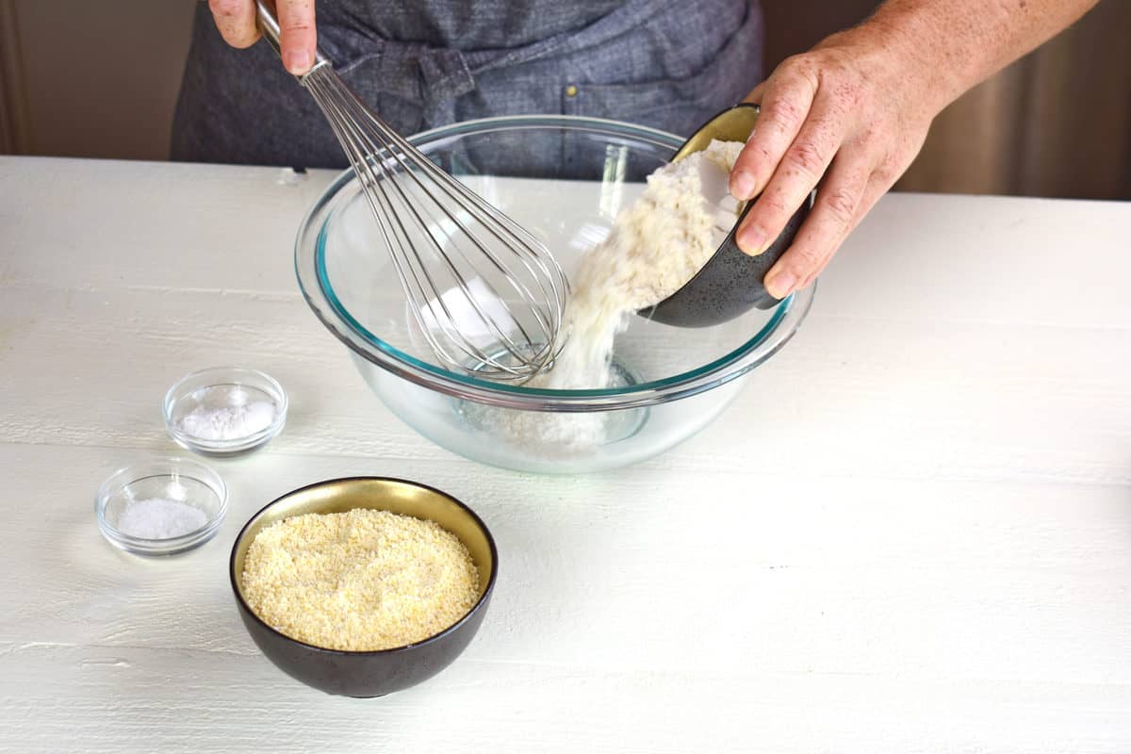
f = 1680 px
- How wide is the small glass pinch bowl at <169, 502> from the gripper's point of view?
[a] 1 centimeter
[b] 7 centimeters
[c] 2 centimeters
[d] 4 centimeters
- b
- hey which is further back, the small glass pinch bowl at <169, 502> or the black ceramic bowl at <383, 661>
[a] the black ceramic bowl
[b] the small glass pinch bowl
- b
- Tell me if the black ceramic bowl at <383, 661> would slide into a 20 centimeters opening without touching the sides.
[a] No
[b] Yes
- b
